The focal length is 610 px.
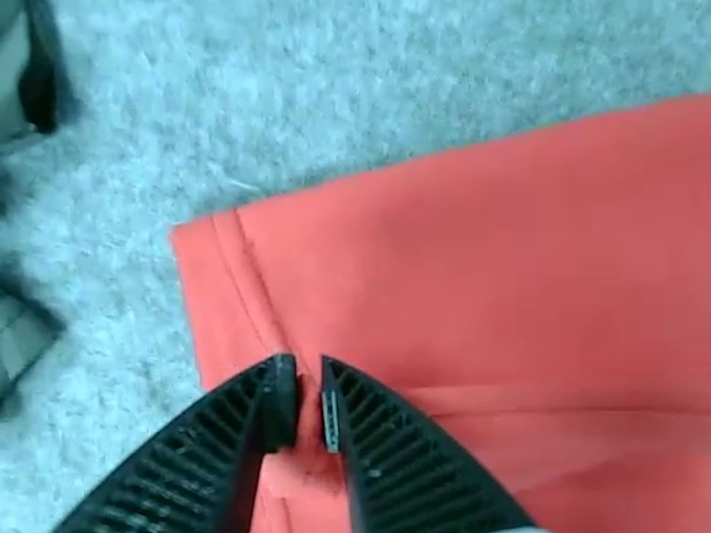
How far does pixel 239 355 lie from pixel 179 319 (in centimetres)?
2.8

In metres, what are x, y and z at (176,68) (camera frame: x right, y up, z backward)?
(-0.051, 0.057, -0.174)

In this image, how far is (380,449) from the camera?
0.10 m

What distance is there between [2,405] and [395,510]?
155mm

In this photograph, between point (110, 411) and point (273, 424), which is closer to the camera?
point (273, 424)

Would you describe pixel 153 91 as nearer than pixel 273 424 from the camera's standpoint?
No

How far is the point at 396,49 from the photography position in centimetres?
17.7

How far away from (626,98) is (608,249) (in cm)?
4.7

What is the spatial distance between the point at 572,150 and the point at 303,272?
0.259ft

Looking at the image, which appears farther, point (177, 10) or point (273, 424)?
point (177, 10)

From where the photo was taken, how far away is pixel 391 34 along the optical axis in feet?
0.58

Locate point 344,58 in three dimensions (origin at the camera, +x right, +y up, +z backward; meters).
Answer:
(-0.003, 0.059, -0.176)

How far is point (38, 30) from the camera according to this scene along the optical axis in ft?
0.55

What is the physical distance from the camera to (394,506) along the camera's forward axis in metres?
0.09

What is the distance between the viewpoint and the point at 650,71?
180mm

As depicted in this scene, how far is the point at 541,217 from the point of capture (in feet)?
0.55

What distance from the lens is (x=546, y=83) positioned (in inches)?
7.08

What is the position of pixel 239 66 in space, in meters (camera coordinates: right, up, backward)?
(-0.033, 0.057, -0.175)

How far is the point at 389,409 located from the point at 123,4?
13.6 centimetres

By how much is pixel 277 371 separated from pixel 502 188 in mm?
83

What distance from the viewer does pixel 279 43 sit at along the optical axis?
6.90 inches
